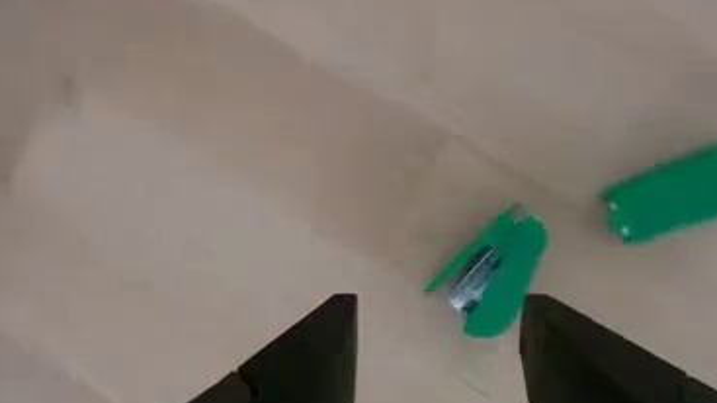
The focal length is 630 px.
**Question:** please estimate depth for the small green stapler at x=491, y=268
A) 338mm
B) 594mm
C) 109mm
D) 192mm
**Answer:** D

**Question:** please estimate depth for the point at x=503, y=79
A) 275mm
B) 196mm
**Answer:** B

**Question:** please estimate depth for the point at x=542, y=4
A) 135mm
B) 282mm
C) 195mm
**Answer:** C

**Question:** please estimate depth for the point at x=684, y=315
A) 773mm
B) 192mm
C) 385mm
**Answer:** B

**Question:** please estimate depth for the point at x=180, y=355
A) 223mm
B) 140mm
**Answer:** A

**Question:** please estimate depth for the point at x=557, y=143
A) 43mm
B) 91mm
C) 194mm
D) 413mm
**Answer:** C

